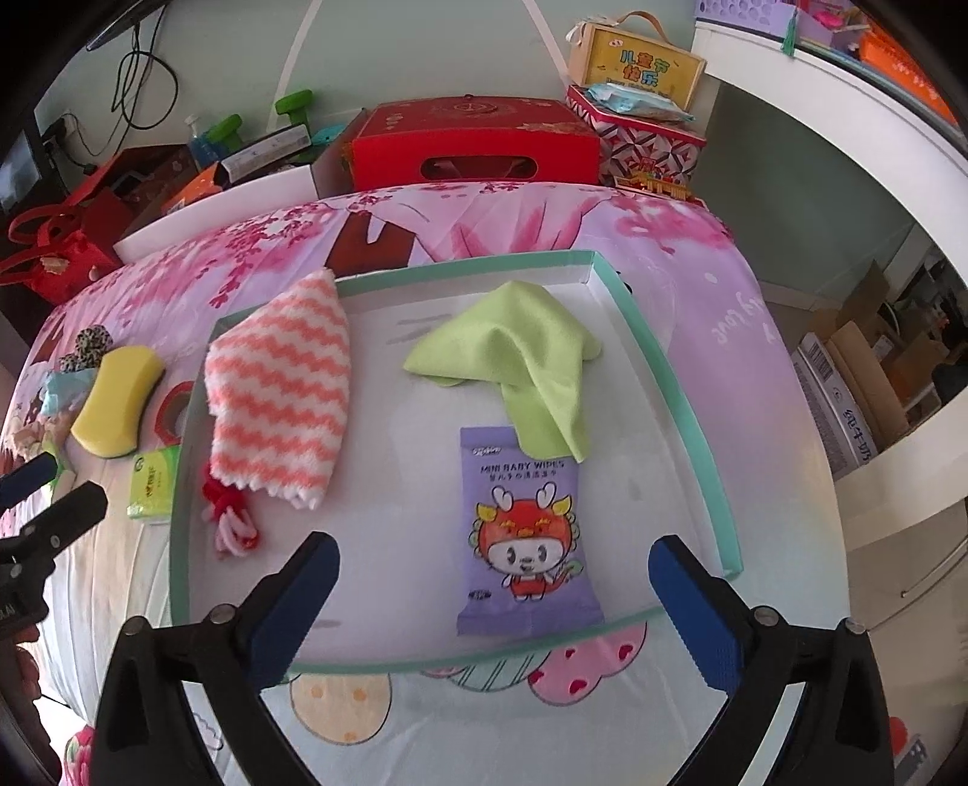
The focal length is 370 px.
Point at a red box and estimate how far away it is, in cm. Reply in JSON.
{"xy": [472, 137], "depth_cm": 37.0}
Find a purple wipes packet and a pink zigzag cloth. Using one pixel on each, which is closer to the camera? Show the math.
Purple wipes packet: pixel (529, 585), depth ≈ 15.0 cm
Pink zigzag cloth: pixel (277, 375), depth ≈ 17.8 cm
Comparison: 15.0 < 17.8
Answer: purple wipes packet
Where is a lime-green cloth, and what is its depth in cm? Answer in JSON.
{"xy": [519, 339], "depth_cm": 17.5}
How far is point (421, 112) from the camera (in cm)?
40.3
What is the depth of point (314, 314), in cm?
19.7
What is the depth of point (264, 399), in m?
0.173
